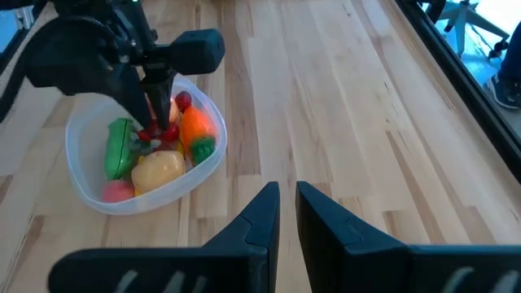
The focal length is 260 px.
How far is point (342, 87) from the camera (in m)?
0.418
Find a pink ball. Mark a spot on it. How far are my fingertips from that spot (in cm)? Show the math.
Where the fingertips would meet: at (289, 192), depth ~ 10.9 cm
Pink ball: at (118, 188), depth ~ 28.7 cm
Forward = object depth - fingertip depth = 28.7 - 10.9 = 17.8 cm
Right of the fingertips ~ -17.0 cm
Down from the fingertips ~ 2.6 cm
Distance = sqrt(forward**2 + right**2 + down**2) = sqrt(17.8**2 + (-17.0)**2 + 2.6**2) = 24.8 cm
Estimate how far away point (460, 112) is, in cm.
39.1
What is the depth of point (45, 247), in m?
0.280
